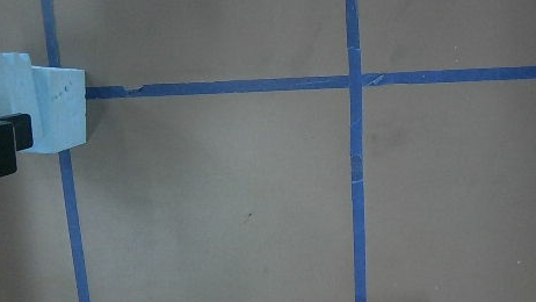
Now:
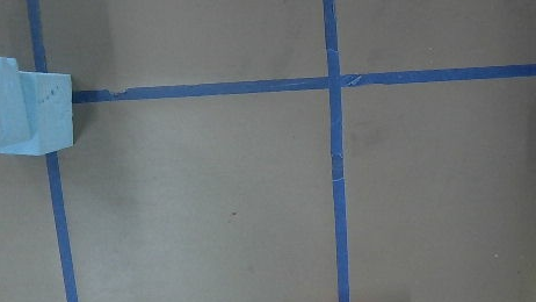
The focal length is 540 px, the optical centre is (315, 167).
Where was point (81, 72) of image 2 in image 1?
[95, 68]
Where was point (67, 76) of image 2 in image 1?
[81, 71]
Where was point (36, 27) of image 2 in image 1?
[49, 20]
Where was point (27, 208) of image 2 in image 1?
[39, 206]
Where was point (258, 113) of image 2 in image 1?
[275, 112]
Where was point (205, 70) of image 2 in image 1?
[222, 67]
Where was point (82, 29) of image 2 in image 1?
[97, 23]
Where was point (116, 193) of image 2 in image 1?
[130, 192]
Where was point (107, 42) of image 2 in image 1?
[122, 37]
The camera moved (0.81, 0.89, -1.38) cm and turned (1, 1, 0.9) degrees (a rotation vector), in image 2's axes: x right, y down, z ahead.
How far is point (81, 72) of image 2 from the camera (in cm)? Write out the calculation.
Match in image 1: (95, 68)
Lens distortion: small
With the camera's turn undone = (95, 68) rotated by (-1, -1, -0.9) degrees = (83, 81)
Parallax in y = 81 - 72 = 9 px, too small to triangulate
Depth by eye ≈ 45.1 cm
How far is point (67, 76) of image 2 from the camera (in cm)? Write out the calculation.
Match in image 1: (81, 71)
Lens distortion: small
With the camera's turn undone = (81, 71) rotated by (-1, -1, -0.9) degrees = (69, 84)
Parallax in y = 84 - 76 = 8 px, too small to triangulate
Depth by eye ≈ 43.9 cm
